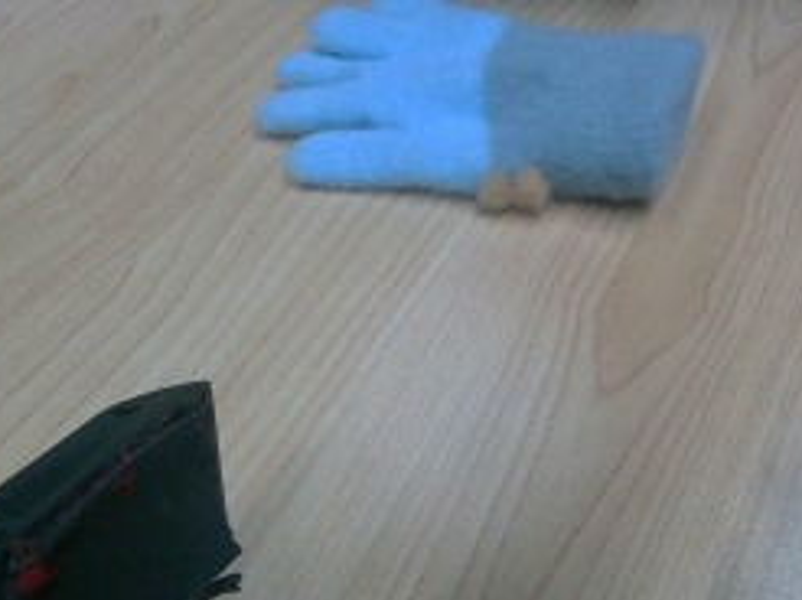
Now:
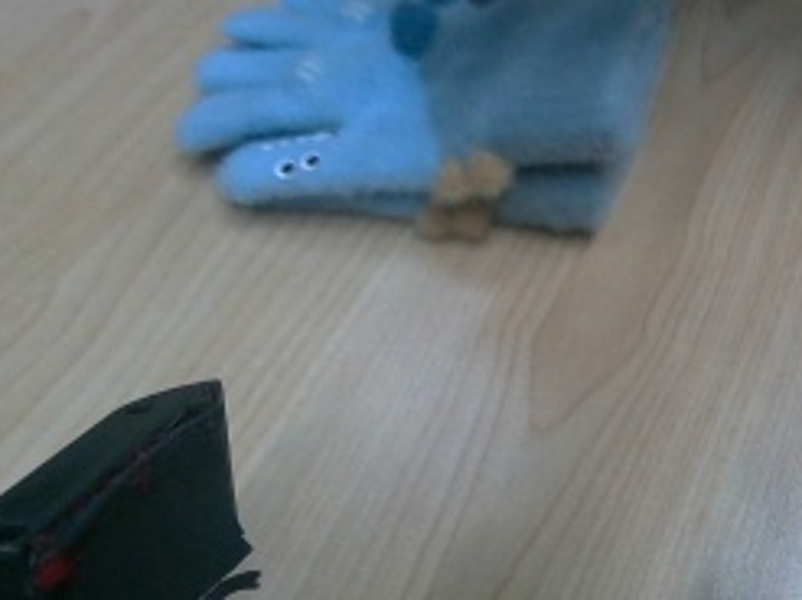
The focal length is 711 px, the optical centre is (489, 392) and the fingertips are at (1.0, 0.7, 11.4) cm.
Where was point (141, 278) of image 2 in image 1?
[217, 253]
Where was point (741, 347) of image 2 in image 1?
[801, 315]
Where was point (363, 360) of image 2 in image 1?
[432, 326]
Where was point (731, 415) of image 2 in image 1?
[794, 378]
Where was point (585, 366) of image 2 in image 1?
[648, 330]
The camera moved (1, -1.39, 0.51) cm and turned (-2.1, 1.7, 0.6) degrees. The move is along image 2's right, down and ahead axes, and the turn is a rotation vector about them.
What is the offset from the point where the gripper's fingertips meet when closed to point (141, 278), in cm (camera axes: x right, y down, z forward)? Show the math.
Same point in image 1: (217, 253)
Lens distortion: small
With the camera's turn undone = (217, 253) rotated by (2.1, -1.7, -0.6) degrees = (189, 227)
Disparity in y = 227 − 278 = -51 px
Pixels from centre = 227 − 392 = -165 px
Depth = (focal length × move down − pixels from centre × move ahead) / disparity = (711 × (-1.39) − (-165) × 0.51) / (-51) = (-988.29 − (-84.15)) / (-51) = -904.14 / (-51) = 17.7 cm
Right of the camera = (x − centre x) × depth / focal length = (141 − 489) × 17.7 / 711 = -8.7 cm
Down from the camera = (y − centre y) × depth / focal length = (278 − 392) × 17.7 / 711 = -2.8 cm
From the fingertips = (right, down, depth) − fingertips = (-8.7, -2.8, 17.7) − (1.0, 0.7, 11.4) = (-9.7, -3.5, 6.3) cm
Is that point where the fingertips would close? no
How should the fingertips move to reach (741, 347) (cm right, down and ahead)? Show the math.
Same point in image 1: (801, 315)
Lens distortion: small
With the camera's turn undone = (801, 315) rotated by (2.1, -1.7, -0.6) degrees = (777, 287)
Disparity in y = 287 − 347 = -60 px
Pixels from centre = 287 − 392 = -105 px
Depth = (focal length × move down − pixels from centre × move ahead) / disparity = (711 × (-1.39) − (-105) × 0.51) / (-60) = (-988.29 − (-53.55)) / (-60) = -934.74 / (-60) = 15.6 cm
Right of the camera = (x − centre x) × depth / focal length = (741 − 489) × 15.6 / 711 = 5.5 cm
Down from the camera = (y − centre y) × depth / focal length = (347 − 392) × 15.6 / 711 = -1.0 cm
From the fingertips = (right, down, depth) − fingertips = (5.5, -1.0, 15.6) − (1.0, 0.7, 11.4) = (4.5, -1.7, 4.2) cm
Is that point where the fingertips would close? no
